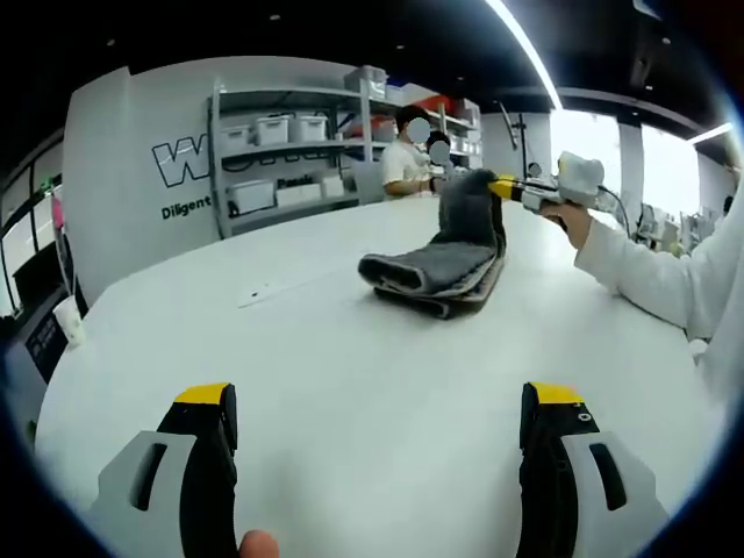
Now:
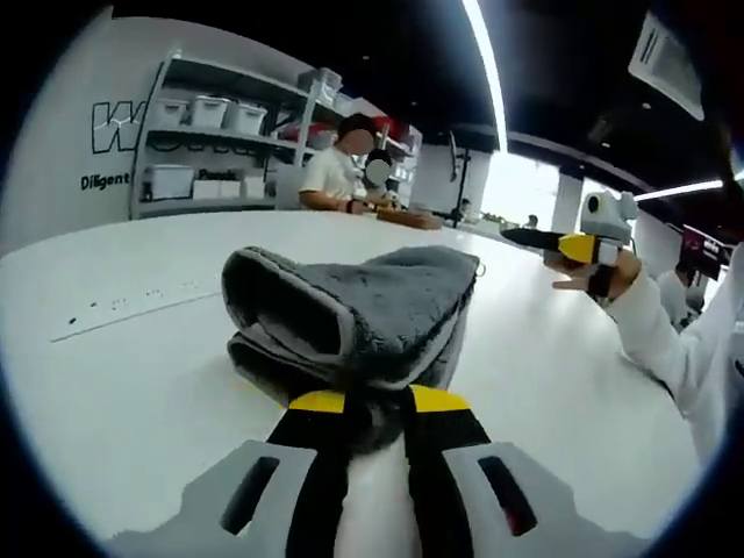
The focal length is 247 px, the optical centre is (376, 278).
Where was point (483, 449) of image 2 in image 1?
[472, 297]
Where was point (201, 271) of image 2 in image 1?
[331, 257]
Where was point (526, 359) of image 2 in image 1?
[539, 287]
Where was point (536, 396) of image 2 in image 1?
[536, 304]
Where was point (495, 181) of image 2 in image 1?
[559, 140]
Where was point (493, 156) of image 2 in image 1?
[551, 115]
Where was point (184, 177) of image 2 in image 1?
[265, 190]
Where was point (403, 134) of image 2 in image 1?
[460, 109]
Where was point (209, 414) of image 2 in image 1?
[364, 310]
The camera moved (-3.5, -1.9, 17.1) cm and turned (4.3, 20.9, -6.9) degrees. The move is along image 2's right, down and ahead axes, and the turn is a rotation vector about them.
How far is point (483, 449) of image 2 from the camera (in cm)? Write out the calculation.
Match in image 1: (472, 297)
Lens distortion: too large to triangulate
Depth by eye: about 6.6 cm
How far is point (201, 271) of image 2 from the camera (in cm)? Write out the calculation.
Match in image 1: (331, 257)
Lens distortion: too large to triangulate
Depth by eye: about 25.1 cm
